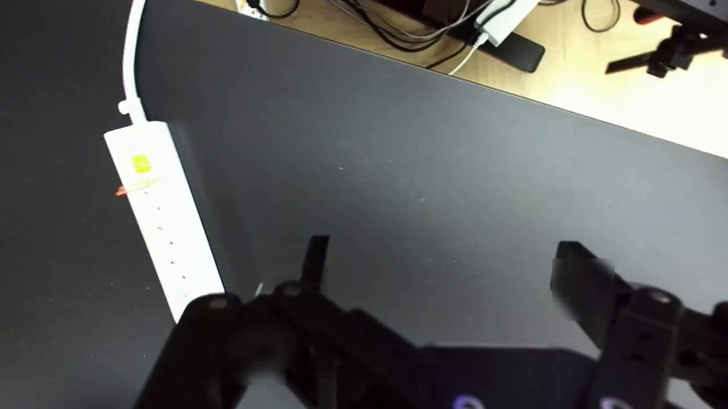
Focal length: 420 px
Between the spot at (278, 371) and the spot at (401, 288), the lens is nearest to the spot at (278, 371).
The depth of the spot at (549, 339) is 508 mm.
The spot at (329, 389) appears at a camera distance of 99 mm.
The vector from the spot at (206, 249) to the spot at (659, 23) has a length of 1354 mm.
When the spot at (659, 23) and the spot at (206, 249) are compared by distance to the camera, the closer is the spot at (206, 249).
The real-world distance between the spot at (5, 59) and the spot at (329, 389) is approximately 565 mm.
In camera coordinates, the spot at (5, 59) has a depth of 457 mm.
